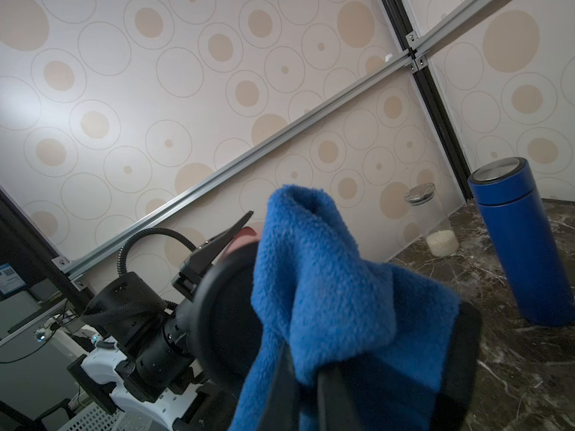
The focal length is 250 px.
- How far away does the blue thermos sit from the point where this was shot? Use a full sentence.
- As far as I can tell, the blue thermos is 30.7 centimeters from the camera.
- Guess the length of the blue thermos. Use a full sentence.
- In the real world, the longest dimension of the blue thermos is about 22.9 centimeters.
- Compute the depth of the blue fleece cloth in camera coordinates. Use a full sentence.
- Along the camera's viewing axis, the blue fleece cloth is 7.6 centimeters out.
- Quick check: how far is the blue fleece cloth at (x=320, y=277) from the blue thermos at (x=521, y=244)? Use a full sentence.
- The distance of the blue fleece cloth from the blue thermos is about 35.1 centimeters.
